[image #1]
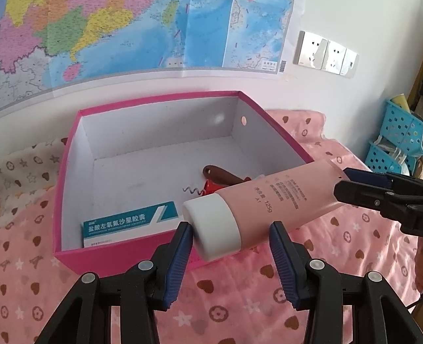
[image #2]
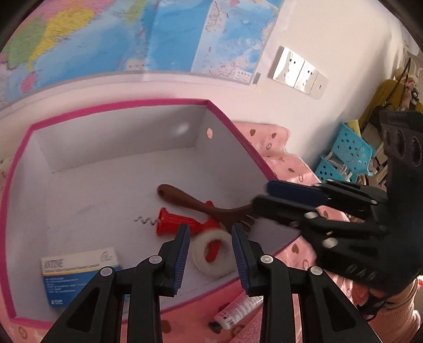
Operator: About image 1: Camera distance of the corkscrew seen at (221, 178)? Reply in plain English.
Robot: Around 31.4 cm.
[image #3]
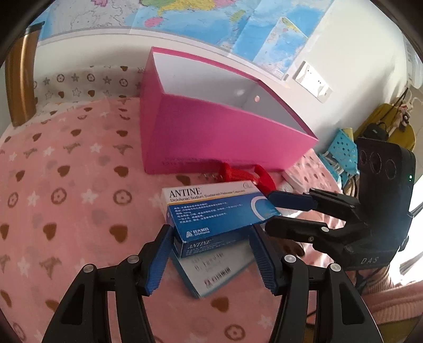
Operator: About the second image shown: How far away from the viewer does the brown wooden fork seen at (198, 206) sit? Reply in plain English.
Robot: Its depth is about 21.8 cm.
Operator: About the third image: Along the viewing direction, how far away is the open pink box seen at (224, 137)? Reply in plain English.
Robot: The open pink box seen at (224, 137) sits about 17.7 cm away.
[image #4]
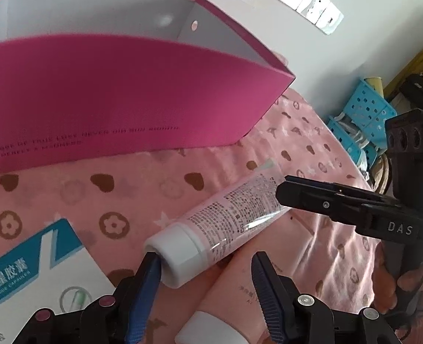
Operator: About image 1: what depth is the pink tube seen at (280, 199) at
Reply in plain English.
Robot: 13.1 cm or so.
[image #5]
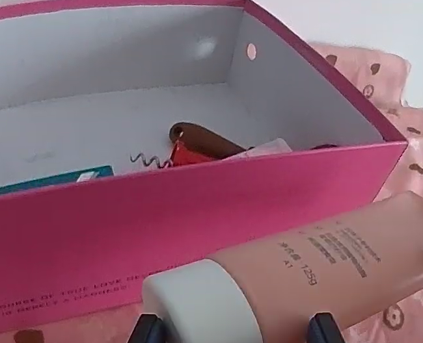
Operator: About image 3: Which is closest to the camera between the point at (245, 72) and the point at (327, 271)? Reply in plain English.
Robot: That would be the point at (327, 271).
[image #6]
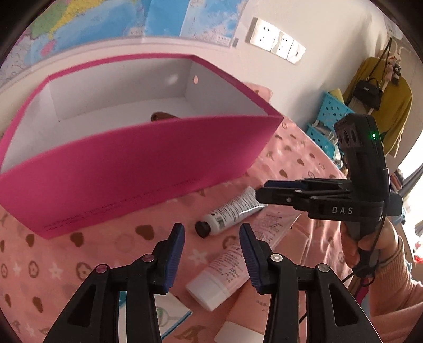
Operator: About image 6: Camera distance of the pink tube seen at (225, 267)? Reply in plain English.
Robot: The camera is 12.0 cm from the pink tube seen at (225, 267).
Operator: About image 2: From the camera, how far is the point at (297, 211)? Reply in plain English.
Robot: 10.3 cm, roughly.
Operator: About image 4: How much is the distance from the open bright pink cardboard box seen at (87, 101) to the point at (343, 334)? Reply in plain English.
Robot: They're about 17.5 cm apart.
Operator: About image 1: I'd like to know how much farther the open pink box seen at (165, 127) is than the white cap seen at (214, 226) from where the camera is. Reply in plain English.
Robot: The open pink box seen at (165, 127) sits 24.4 cm further back.
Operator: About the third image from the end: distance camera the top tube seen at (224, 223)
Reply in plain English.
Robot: Approximately 13.4 cm.
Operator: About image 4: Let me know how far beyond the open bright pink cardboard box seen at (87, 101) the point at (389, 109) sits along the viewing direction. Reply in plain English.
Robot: Close to 49.3 cm.
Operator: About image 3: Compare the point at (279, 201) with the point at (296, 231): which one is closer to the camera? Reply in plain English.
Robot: Should be the point at (296, 231).
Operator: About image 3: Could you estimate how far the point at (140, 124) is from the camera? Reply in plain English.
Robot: Roughly 22.8 cm.
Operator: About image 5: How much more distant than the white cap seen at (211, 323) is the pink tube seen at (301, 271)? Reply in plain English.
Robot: Estimated 2.1 cm.
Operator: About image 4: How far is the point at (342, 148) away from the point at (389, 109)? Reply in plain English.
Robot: That's roughly 44.8 cm.
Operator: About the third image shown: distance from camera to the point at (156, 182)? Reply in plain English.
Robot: Maybe 18.6 cm.
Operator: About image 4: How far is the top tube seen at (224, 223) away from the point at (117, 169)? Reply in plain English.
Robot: ~9.9 cm
